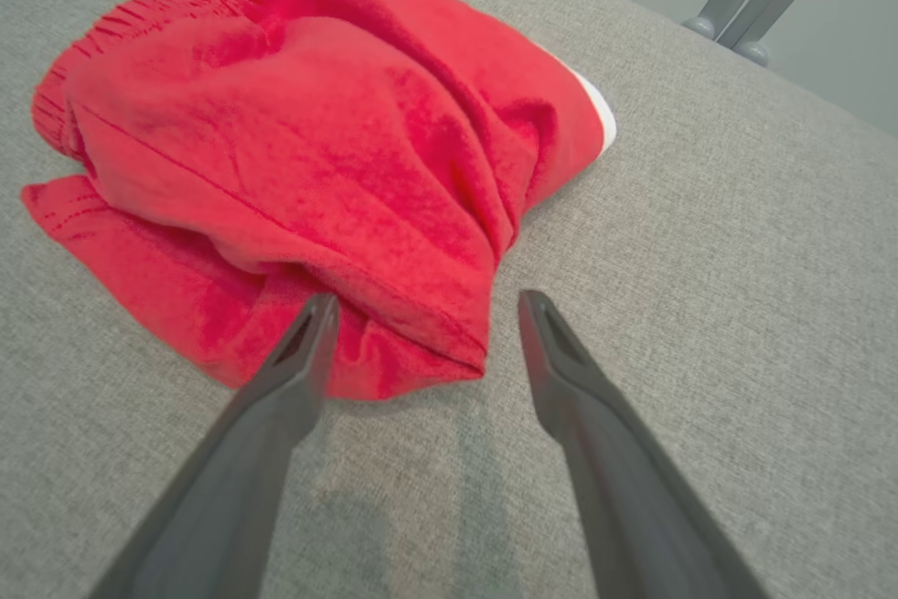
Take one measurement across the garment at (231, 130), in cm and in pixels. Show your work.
Actual span ≈ 14.6 cm
Opposite edges: (73, 44), (492, 273)
Span in the image = sqrt((492 - 73)^2 + (273 - 44)^2) = 477 px
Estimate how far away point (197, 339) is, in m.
0.13
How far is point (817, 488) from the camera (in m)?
0.15
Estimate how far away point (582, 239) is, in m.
0.18
